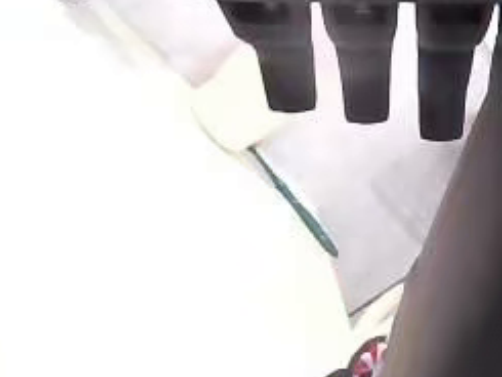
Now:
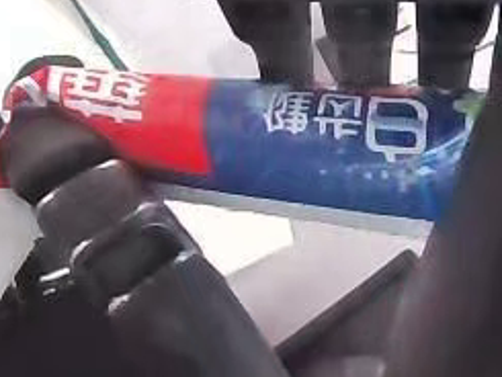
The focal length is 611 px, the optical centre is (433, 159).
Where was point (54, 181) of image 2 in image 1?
moved
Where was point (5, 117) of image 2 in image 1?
moved
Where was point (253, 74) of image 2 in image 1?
moved
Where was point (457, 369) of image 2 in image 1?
on the gripper
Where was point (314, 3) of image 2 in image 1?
on the gripper
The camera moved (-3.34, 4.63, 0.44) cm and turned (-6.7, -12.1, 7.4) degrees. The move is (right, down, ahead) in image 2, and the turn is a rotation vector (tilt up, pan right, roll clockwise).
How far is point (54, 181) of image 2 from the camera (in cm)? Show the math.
In image 1: it moved, so can't triangulate
Estimated depth ~ 5.4 cm
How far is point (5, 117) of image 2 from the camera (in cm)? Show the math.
In image 1: it moved, so can't triangulate
Estimated depth ~ 5.3 cm
